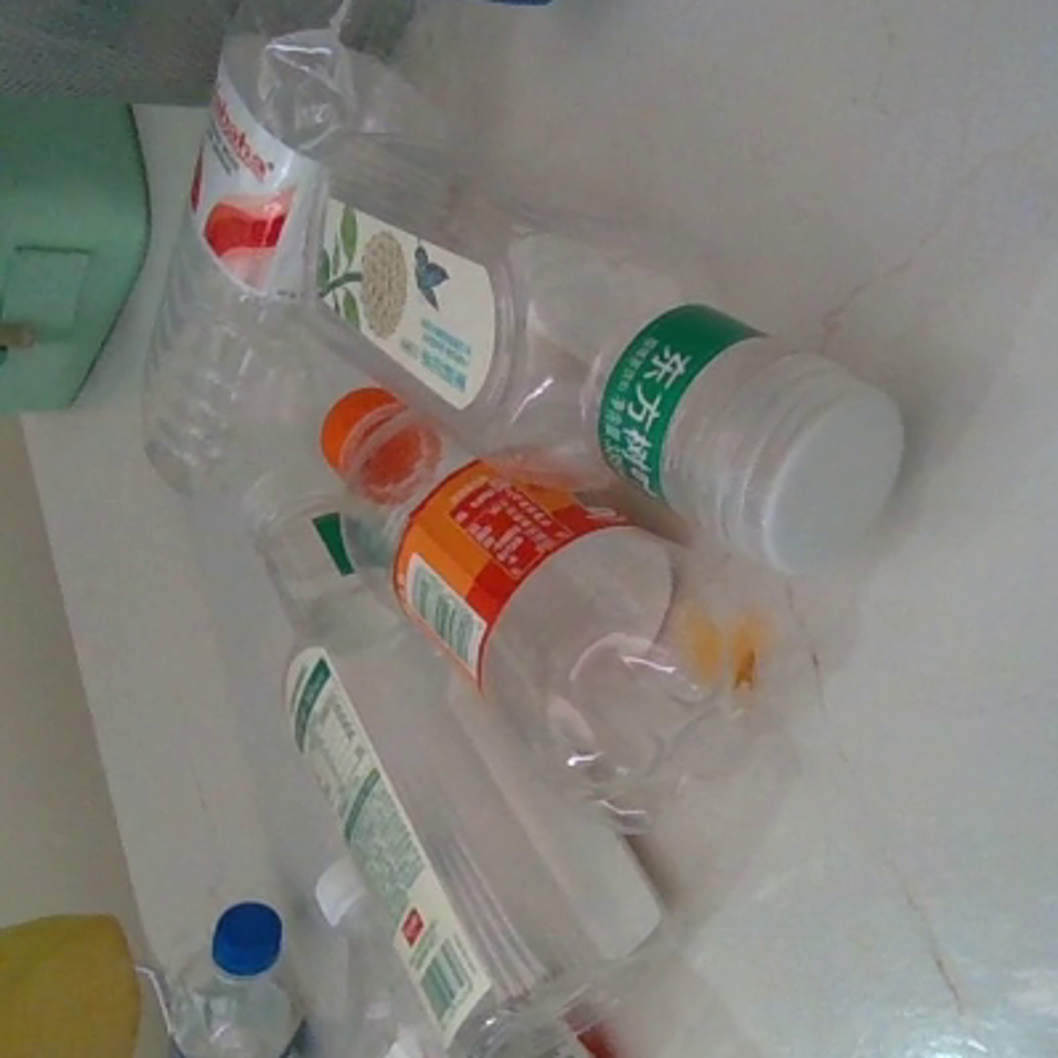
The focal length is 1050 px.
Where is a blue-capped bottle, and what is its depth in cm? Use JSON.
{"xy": [229, 1000], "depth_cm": 48.2}
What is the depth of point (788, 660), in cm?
24.5
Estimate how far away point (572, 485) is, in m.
0.235
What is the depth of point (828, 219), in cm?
21.7
